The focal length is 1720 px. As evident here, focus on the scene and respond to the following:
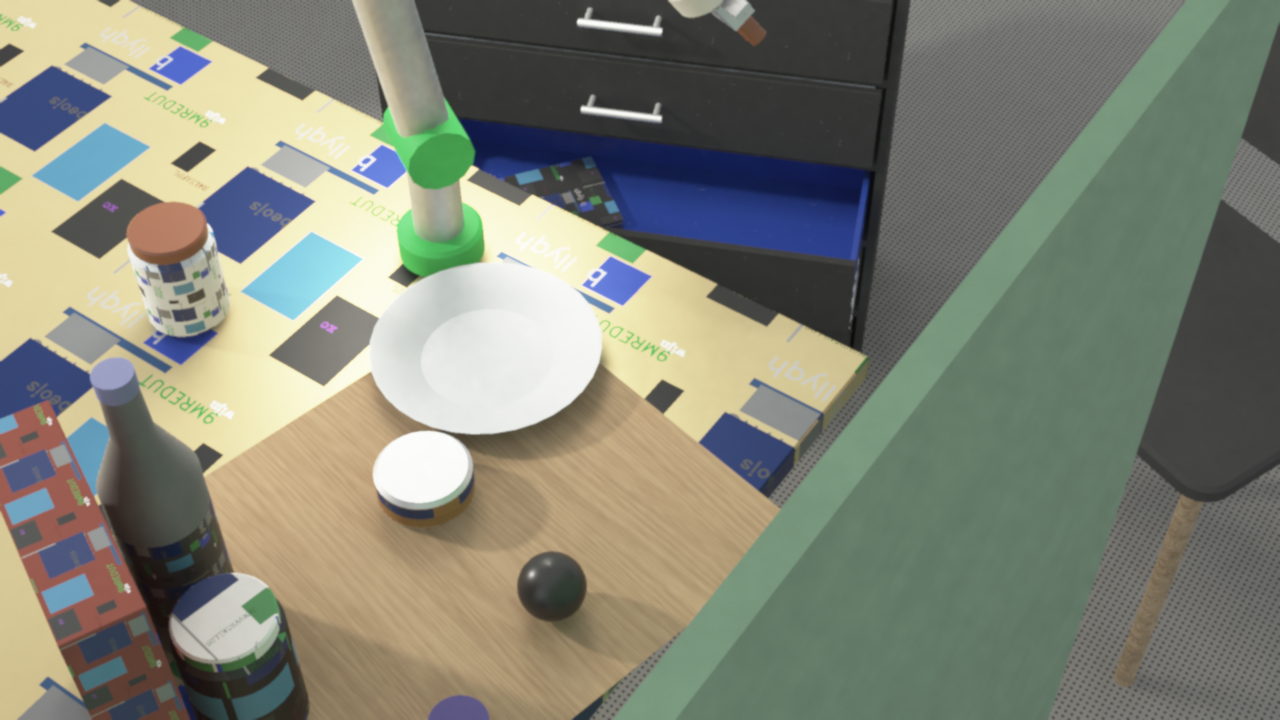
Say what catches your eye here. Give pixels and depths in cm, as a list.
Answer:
- bottle [154,498]: 124.1 cm
- jar [237,651]: 122.5 cm

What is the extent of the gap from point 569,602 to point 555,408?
219 millimetres

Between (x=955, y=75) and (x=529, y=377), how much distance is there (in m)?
2.002

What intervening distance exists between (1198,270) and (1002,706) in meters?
1.076

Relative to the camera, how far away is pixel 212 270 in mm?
1583

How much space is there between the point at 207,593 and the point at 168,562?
2.01 inches

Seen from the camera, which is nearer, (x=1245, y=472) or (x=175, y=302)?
(x=175, y=302)

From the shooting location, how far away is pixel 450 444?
1.485 m

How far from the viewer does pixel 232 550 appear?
4.770 feet

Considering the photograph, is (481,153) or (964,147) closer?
(481,153)

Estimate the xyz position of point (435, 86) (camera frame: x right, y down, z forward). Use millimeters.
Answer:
(-182, -243, 1528)

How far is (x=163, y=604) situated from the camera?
1.328 metres

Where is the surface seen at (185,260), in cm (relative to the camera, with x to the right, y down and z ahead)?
(-41.0, -9.0, 155.3)

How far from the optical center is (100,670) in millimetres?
1079

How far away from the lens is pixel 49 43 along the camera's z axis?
1.920 m

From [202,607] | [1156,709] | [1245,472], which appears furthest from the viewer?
[1156,709]

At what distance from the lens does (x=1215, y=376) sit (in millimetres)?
2217

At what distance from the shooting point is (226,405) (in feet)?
5.126
